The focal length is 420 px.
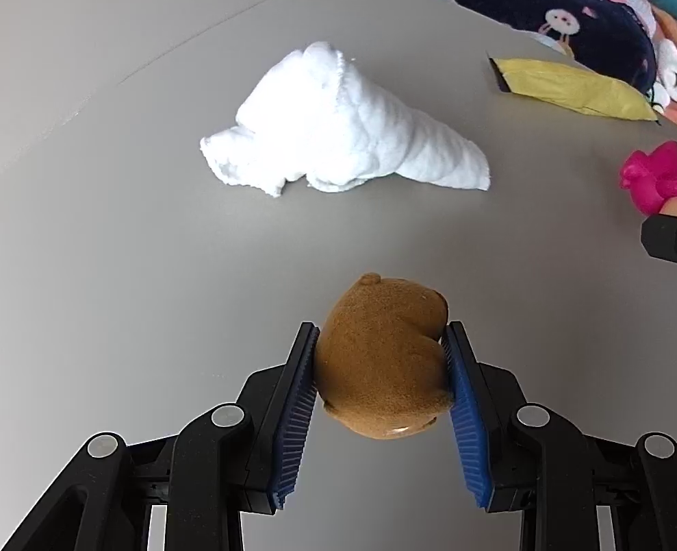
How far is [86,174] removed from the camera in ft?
0.70

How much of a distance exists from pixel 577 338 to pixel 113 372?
21.0 cm

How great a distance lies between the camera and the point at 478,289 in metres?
0.18

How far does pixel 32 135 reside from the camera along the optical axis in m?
0.22

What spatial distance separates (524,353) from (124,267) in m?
0.19

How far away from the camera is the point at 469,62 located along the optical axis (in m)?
0.27

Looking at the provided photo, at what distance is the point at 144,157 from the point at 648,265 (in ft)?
0.97

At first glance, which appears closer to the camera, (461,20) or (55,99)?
(55,99)

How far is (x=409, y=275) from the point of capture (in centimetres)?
18.8

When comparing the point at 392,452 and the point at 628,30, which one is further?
the point at 628,30

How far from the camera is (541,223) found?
203mm

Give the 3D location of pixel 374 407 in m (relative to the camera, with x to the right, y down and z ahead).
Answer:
(0.008, 0.031, 0.096)

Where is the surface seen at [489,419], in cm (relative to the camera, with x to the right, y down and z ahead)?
(2.9, 2.9, 7.6)

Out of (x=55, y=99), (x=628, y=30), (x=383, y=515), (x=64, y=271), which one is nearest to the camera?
(x=383, y=515)

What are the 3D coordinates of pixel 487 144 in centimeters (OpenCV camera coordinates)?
(8.7, -7.7, 23.0)

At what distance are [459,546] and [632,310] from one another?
0.14 m

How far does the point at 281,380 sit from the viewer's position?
9.4 centimetres

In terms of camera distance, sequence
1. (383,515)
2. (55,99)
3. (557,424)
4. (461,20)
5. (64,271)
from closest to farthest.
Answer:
(557,424)
(383,515)
(64,271)
(55,99)
(461,20)

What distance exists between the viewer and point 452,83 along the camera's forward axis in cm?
25.8

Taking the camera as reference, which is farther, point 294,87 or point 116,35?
point 116,35

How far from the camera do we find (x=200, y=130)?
0.755ft

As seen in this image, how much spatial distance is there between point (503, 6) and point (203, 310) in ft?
1.67

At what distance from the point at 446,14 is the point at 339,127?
0.24 meters
